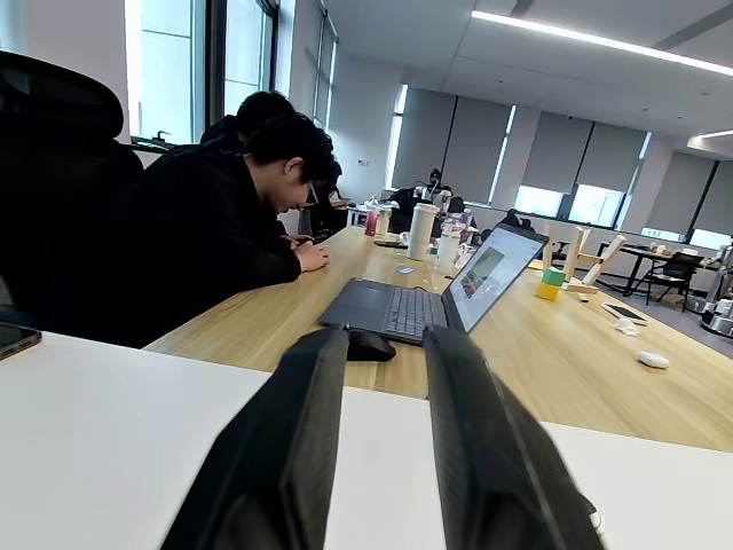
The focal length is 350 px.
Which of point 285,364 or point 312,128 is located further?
point 312,128

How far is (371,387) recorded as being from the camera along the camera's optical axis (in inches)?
16.57

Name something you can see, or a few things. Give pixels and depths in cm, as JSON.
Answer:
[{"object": "wooden desk", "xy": [594, 366], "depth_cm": 58.8}]

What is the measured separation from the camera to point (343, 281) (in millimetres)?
828

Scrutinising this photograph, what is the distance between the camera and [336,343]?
84mm

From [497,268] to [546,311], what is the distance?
1.261 ft

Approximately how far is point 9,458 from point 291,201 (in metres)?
0.737

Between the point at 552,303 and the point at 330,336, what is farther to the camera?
the point at 552,303

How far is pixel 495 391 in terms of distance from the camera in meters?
0.065

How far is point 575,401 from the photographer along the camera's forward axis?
0.468 meters

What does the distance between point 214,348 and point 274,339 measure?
7.9cm

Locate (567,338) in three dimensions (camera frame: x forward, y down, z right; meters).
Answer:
(0.686, 0.079, 0.380)

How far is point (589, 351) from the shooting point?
64.6 cm

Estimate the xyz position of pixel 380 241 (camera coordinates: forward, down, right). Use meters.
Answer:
(1.278, -0.212, 0.023)

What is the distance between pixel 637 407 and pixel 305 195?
795 millimetres

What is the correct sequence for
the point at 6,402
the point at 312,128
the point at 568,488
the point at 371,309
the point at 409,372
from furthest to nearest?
the point at 312,128
the point at 371,309
the point at 409,372
the point at 6,402
the point at 568,488

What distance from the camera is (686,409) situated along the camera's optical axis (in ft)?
1.637

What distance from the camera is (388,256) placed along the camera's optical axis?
1.088 metres
